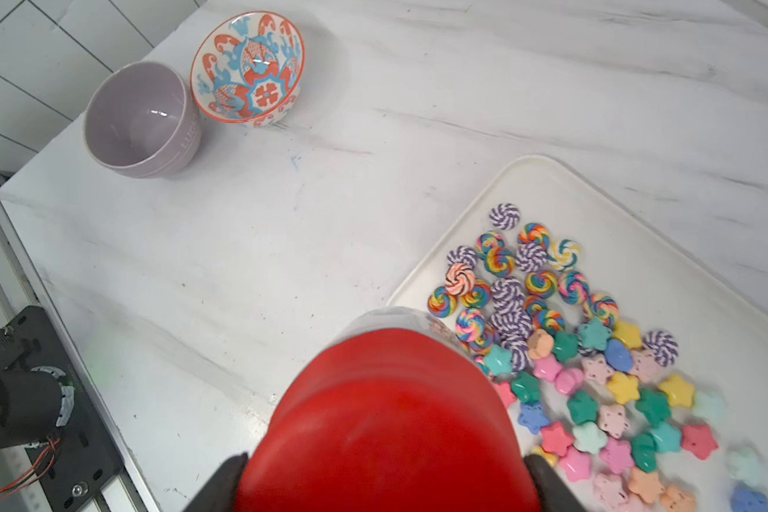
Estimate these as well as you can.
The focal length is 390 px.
**I'm about to grab the lilac bowl at pixel 140,117. How wide is it?
Options: 5.5cm | 12.1cm**
12.1cm

**nearer the camera? the lilac bowl at pixel 140,117 or the white tray at pixel 743,358
Options: the white tray | the lilac bowl**
the white tray

**what depth is the patterned bowl at pixel 249,63 at
Options: 43.7cm | 20.4cm**
43.7cm

